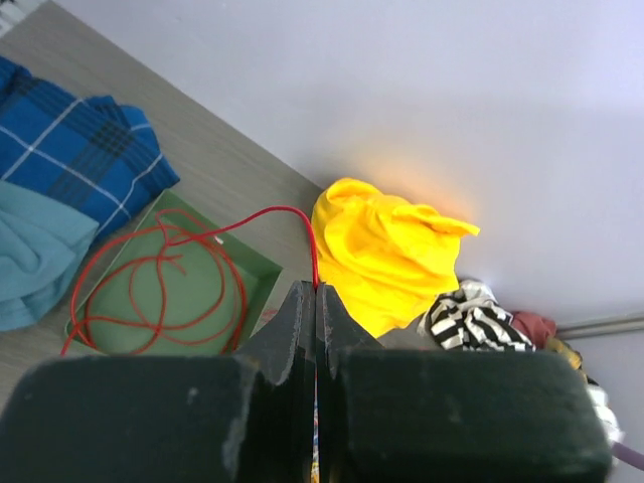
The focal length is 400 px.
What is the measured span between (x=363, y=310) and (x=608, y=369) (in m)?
0.583

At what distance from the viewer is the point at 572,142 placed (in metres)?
0.523

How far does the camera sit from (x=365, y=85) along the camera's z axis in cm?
52.6

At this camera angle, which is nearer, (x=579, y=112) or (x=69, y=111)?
(x=69, y=111)

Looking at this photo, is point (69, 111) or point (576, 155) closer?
point (69, 111)

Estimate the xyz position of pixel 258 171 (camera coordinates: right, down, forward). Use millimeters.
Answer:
(-106, -118, 648)

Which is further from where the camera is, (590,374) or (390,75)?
(590,374)

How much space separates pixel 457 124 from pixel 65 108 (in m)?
0.485

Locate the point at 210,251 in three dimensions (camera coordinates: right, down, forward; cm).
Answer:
(-15.6, 1.0, 54.8)

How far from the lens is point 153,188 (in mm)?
503

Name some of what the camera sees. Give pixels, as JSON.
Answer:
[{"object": "red cable", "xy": [314, 252]}]

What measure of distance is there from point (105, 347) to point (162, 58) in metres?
0.406

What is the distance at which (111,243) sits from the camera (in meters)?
0.447

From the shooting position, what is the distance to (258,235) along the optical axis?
1.998ft

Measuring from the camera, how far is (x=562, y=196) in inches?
23.72

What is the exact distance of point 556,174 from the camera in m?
0.572

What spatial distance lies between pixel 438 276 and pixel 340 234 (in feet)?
0.644

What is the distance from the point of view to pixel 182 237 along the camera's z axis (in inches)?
20.89
